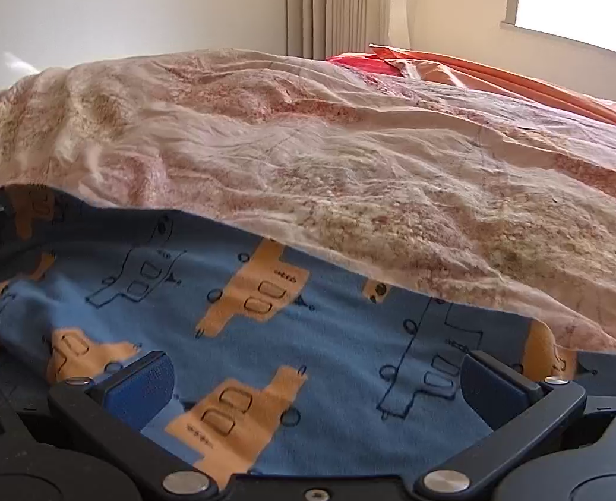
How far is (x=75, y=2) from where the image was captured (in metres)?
1.309

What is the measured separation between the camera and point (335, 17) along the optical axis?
238.7 centimetres

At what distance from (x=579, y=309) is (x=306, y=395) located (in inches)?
7.57

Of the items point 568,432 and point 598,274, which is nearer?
point 568,432

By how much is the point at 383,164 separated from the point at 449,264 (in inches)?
6.39

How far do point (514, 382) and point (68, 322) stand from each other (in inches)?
9.00

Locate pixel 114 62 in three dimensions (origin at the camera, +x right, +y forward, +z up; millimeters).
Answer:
(-321, 642, 310)

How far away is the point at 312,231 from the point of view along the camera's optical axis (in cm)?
32.9

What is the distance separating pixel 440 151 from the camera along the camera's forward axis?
0.454 meters

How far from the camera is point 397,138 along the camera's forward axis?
484 millimetres

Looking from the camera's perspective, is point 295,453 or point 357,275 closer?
point 295,453

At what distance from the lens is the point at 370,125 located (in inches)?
20.70

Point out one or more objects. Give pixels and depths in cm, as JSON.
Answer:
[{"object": "rumpled pink quilt", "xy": [372, 159], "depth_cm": 43.7}]

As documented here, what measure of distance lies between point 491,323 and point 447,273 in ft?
0.196

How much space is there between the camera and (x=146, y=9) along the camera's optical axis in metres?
1.627

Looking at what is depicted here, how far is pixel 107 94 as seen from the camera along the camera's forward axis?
1.783 ft

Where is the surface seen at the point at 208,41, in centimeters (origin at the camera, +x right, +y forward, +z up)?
(-51.0, 204.4, 105.5)

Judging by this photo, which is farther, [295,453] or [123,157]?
[123,157]
